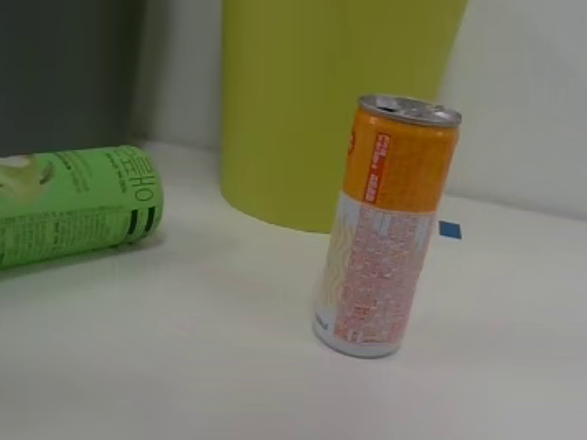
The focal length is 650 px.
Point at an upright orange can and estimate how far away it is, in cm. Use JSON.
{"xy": [385, 226], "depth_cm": 32.1}
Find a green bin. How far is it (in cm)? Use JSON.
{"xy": [353, 51], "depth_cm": 43.6}
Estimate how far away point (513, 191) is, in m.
0.652
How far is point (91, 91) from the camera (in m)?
0.525
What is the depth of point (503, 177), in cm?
64.6
